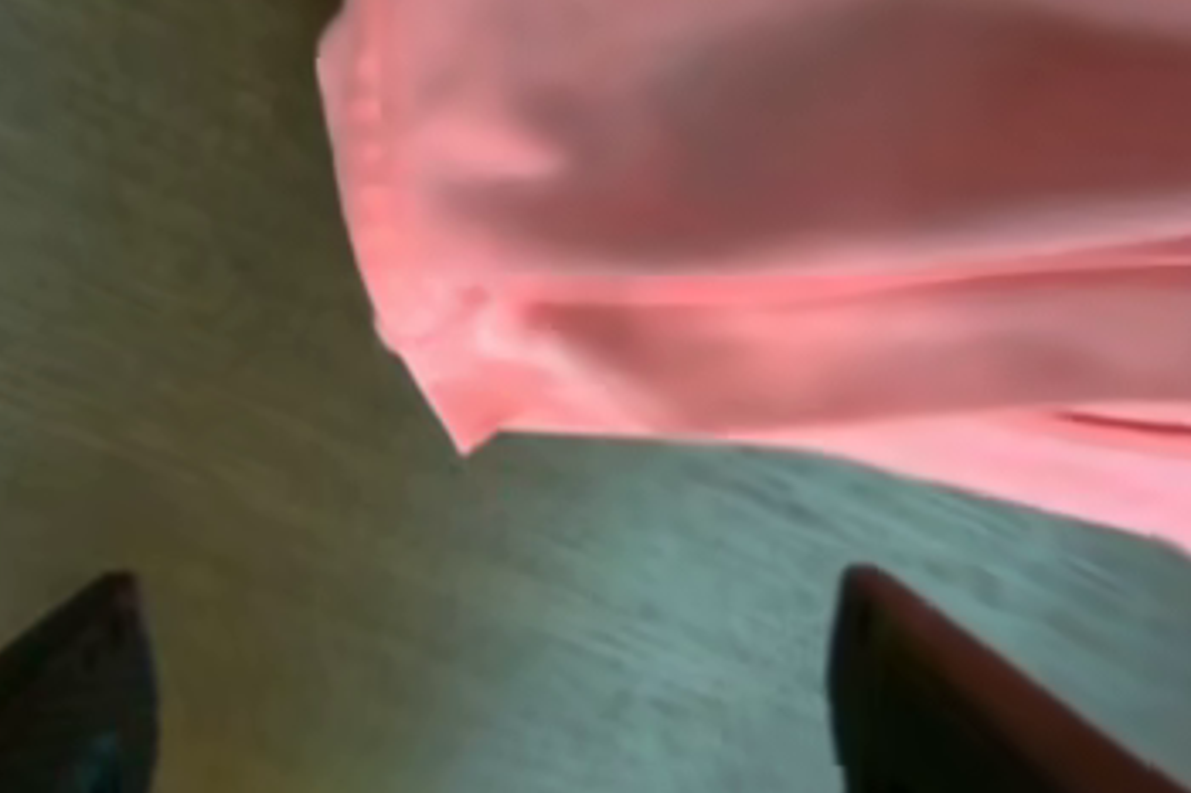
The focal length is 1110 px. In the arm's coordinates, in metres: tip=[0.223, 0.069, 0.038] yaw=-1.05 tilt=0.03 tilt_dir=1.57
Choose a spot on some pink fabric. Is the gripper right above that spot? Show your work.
Pink fabric: at (954, 49)
Spot straight below the gripper: (504, 330)
Offset right in the image ≈ 0.048 m
Offset up in the image ≈ 0.039 m
Image right, in the arm's axes = (cos(yaw), sin(yaw)) = (cos(-1.05), sin(-1.05)) = (0.498, -0.867)
Image up, in the arm's axes = (-sin(yaw), cos(yaw)) = (0.867, 0.498)
Move = offset right × image right + offset up × image up = 0.048 × (0.498, -0.867) + 0.039 × (0.867, 0.498) = (0.058, -0.022) m
Goal = tip + move = (0.223, 0.069) + (0.058, -0.022) = (0.281, 0.047) m
Distance to move = √(0.058² + (-0.022)²) = 0.062 m
Lined up (within 0.02 m)? 0.062 ≥ 0.02, so no
